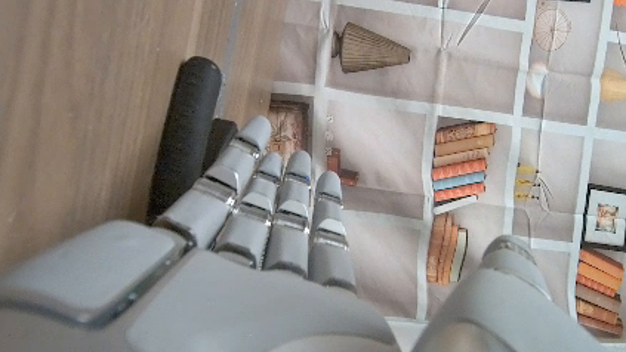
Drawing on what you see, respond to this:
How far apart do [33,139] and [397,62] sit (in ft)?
1.735

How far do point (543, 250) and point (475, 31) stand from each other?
0.379m

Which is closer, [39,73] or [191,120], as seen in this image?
[39,73]

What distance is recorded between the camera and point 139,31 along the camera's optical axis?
0.158 metres

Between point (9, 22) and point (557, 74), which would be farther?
point (557, 74)

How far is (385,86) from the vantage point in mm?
557

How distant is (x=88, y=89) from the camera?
13.1cm

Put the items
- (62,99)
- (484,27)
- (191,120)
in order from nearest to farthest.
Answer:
1. (62,99)
2. (191,120)
3. (484,27)

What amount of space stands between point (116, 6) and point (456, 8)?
55.9cm

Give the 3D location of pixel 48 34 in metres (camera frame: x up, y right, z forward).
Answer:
(0.040, -0.082, 0.109)

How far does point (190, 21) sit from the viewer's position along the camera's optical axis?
20.9 cm

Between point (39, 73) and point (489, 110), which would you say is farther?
point (489, 110)

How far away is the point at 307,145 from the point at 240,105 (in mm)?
202

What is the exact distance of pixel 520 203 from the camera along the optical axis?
565mm

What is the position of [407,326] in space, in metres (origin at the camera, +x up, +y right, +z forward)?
(-0.251, 0.172, 0.574)

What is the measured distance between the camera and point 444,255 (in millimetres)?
561

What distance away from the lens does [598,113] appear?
56.0cm

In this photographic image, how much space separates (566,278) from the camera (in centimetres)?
57.2

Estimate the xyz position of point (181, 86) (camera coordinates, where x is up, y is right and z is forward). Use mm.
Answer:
(48, -77, 200)

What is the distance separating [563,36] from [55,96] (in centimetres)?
70.6

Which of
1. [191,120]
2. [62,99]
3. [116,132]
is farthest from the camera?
[191,120]

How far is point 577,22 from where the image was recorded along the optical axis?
55.4 centimetres

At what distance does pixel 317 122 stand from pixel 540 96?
0.391 m
